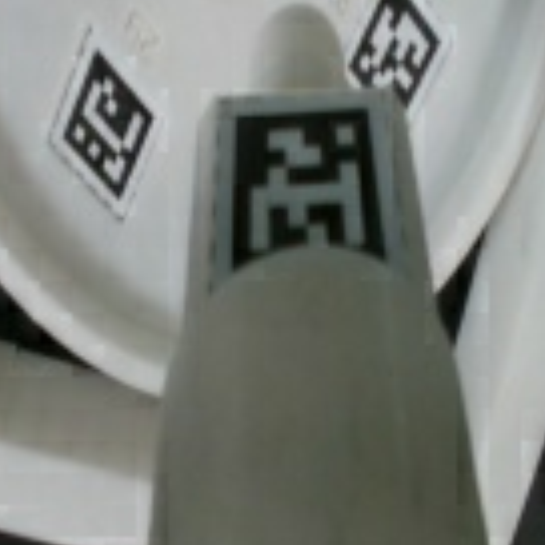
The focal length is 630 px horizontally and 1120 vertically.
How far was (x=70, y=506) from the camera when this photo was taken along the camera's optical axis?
0.674 ft

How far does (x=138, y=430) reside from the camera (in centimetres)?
21.1

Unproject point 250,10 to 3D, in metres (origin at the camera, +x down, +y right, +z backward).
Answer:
(-0.044, -0.007, -0.189)

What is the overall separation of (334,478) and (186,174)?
142 millimetres

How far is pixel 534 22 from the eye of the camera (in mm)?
192

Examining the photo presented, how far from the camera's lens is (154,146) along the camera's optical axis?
199 millimetres

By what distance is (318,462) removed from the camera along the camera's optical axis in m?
0.07

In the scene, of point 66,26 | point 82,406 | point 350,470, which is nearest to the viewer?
point 350,470

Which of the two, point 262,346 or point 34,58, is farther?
point 34,58

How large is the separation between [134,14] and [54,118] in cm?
3.1

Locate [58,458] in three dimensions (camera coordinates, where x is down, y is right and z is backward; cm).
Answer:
(3.4, -6.9, -20.2)

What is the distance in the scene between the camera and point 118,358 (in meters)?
0.21

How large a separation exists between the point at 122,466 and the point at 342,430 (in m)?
0.15

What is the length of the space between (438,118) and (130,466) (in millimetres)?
119

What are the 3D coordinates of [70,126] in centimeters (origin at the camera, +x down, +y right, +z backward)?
(-2.5, -6.2, -19.5)

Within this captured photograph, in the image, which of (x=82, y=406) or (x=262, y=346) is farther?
(x=82, y=406)

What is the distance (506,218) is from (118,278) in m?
0.13

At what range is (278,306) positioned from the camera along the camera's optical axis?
0.252 feet

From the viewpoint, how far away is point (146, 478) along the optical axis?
0.679ft

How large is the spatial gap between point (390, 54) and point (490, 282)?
0.186ft

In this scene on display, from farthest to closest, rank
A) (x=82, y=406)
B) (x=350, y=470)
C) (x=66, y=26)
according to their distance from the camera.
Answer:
(x=82, y=406) > (x=66, y=26) > (x=350, y=470)

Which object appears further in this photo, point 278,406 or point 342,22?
point 342,22

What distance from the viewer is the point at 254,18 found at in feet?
0.62
